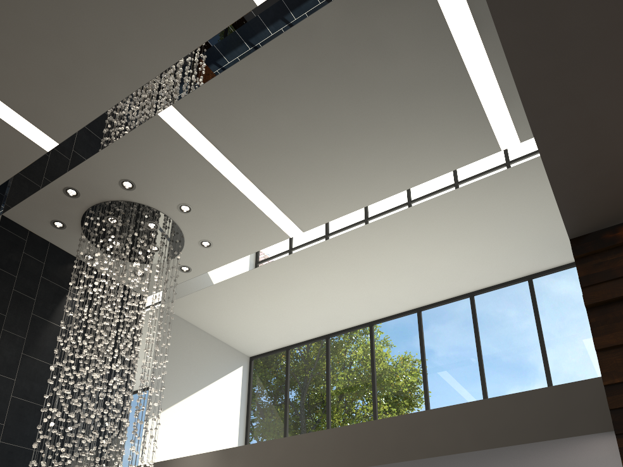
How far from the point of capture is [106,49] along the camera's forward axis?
5.38 m

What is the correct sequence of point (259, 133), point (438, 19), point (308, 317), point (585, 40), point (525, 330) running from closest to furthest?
point (585, 40)
point (438, 19)
point (259, 133)
point (525, 330)
point (308, 317)

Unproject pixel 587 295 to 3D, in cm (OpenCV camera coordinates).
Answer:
(107, 24, 213)

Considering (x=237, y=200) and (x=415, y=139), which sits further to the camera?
(x=237, y=200)

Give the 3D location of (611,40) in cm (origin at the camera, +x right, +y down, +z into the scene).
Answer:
(81, -51, 165)

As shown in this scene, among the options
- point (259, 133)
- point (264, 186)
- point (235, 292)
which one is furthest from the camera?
point (235, 292)

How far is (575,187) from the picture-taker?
2.09 metres

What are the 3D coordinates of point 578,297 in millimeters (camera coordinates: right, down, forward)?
(3676, 872, 7527)

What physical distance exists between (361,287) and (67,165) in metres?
4.27

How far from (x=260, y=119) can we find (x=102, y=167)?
194cm

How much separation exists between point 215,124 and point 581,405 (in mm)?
4451

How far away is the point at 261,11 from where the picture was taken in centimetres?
511

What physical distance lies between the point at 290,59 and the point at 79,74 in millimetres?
1973

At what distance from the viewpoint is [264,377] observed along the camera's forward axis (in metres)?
9.90

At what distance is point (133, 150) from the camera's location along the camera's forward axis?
6.29 meters

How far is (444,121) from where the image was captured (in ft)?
19.6

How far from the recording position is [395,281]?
8265mm

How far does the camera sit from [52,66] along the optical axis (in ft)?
18.1

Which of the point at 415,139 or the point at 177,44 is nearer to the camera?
the point at 177,44

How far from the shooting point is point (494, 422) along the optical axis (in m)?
4.90

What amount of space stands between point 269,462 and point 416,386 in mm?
2979

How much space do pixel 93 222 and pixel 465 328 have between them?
214 inches

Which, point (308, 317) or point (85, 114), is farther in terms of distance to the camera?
point (308, 317)
